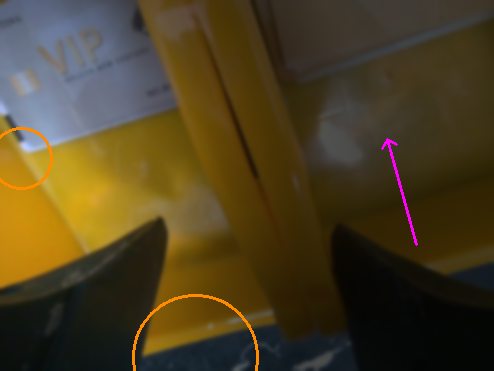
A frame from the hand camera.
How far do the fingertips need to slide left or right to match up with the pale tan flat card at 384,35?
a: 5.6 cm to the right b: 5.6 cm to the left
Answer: a: 5.6 cm to the right
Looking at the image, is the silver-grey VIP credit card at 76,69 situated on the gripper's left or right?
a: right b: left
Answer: b: left
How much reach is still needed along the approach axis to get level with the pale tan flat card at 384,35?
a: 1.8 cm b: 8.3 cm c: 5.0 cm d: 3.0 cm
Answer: c: 5.0 cm
